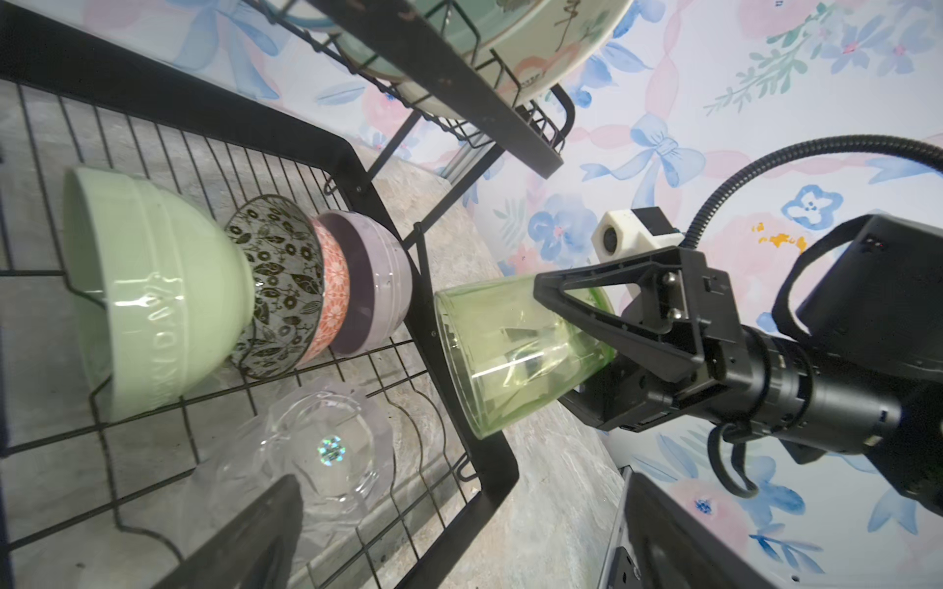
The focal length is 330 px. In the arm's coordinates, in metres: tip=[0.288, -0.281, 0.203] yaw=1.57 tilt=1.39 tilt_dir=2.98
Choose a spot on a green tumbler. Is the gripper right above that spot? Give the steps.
Green tumbler: pixel (490, 357)
Going straight down, the gripper lands: below the picture
Gap right in the picture ~ 0.027 m
Gap up in the picture ~ 0.069 m
Picture right, in the arm's axes = (cos(yaw), sin(yaw)) = (cos(1.57), sin(1.57)) = (0.001, 1.000)
Picture up, in the arm's axes = (-sin(yaw), cos(yaw)) = (-1.000, 0.001)
Move = gap right * picture right + gap up * picture up = 0.027 * (0.001, 1.000) + 0.069 * (-1.000, 0.001) = (-0.069, 0.027) m
New position = tip + move = (0.288, -0.281) + (-0.069, 0.027) = (0.219, -0.254) m
Distance to move = sqrt((-0.069)**2 + 0.027**2) = 0.074 m
Lined up (within 0.02 m)? 0.074 >= 0.02, so no
